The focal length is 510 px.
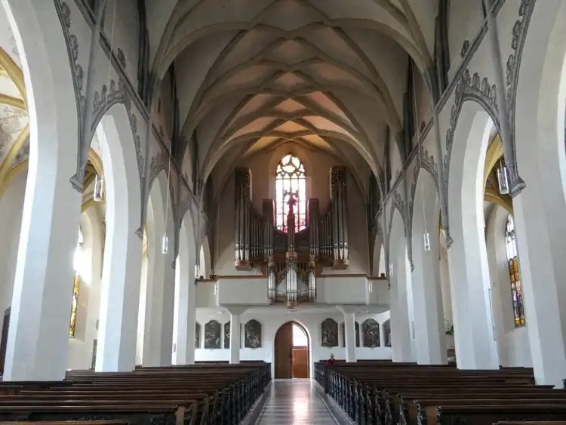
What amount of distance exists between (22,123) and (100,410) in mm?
12633

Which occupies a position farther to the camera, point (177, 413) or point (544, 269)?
point (544, 269)

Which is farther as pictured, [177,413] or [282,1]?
[282,1]

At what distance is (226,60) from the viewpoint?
1622 cm

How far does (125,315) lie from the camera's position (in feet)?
37.2

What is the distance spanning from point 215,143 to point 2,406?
54.2ft

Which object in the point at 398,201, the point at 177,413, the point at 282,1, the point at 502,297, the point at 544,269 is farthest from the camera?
the point at 502,297

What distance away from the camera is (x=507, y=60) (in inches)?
335

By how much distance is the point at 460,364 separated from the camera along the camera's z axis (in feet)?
36.9

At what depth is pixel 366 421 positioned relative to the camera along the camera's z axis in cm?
742

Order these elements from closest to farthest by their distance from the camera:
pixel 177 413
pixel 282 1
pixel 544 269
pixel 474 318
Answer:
pixel 177 413 → pixel 544 269 → pixel 474 318 → pixel 282 1

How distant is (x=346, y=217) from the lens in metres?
24.5

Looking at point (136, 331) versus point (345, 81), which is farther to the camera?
point (345, 81)

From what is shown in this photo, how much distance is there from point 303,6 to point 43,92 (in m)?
8.77

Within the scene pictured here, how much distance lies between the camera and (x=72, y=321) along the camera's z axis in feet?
66.8

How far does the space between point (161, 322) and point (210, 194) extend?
10.4 metres

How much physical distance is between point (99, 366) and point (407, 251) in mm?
9562

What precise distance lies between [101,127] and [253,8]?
19.3 feet

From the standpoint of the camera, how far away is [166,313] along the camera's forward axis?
602 inches

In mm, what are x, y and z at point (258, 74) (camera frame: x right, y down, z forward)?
(-858, -4834, 17891)

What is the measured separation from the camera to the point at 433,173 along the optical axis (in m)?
13.2

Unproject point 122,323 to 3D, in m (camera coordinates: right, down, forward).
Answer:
(-3.52, 2.43, 11.22)

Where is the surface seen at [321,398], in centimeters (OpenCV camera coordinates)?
(97, 474, 1301)
